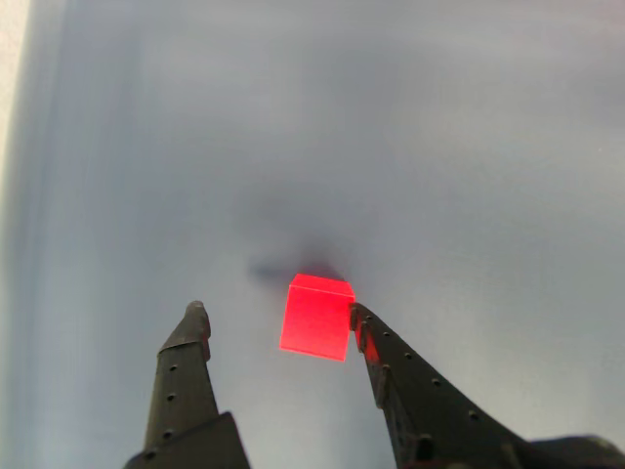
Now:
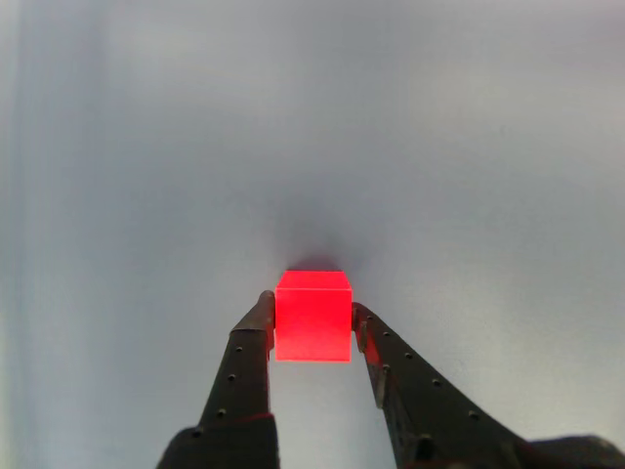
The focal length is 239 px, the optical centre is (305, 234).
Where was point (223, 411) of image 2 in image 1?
on the gripper
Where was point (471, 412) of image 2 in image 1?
on the gripper
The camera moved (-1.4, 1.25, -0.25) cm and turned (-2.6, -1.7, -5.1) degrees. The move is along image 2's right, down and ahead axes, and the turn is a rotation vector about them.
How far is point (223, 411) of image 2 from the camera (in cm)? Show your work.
Match in image 1: it moves with the camera, so can't triangulate
Depth: about 6.4 cm
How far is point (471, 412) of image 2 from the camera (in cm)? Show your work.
Match in image 1: it moves with the camera, so can't triangulate
Depth: about 6.3 cm
